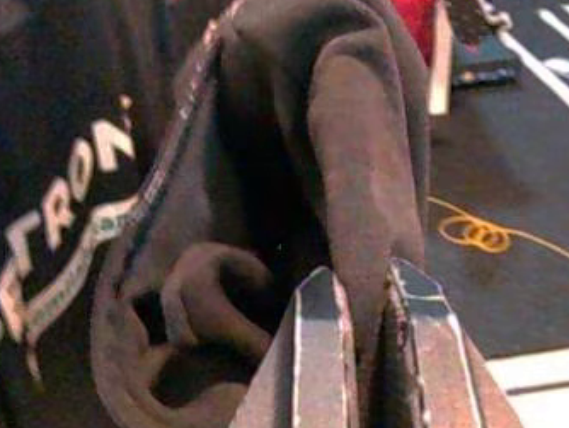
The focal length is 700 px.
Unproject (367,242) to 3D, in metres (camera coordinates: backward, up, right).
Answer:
(-0.100, -0.004, 0.012)

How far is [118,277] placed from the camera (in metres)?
0.130

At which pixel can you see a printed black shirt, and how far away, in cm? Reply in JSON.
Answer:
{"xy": [14, 254], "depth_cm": 32.1}

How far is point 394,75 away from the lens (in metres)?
0.134

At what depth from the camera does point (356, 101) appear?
0.125 metres

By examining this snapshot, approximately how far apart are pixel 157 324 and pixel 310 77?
0.058 metres

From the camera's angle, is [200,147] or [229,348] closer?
[229,348]

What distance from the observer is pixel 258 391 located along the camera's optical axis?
7.1cm

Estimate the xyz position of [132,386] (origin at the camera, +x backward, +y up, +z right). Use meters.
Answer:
(-0.113, -0.028, -0.025)

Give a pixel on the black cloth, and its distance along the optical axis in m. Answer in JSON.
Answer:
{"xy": [336, 135], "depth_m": 0.117}

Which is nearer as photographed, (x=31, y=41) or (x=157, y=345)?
(x=157, y=345)

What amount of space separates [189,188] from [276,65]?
3.2cm

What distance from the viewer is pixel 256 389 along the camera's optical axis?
2.82 inches

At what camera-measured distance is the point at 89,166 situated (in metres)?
0.348

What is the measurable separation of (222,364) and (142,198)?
4.5 centimetres

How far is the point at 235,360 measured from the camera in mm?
114

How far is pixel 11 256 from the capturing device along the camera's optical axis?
0.320m

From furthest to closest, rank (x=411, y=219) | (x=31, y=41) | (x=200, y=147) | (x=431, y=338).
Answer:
(x=31, y=41), (x=200, y=147), (x=411, y=219), (x=431, y=338)

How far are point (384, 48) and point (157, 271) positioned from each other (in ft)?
0.202
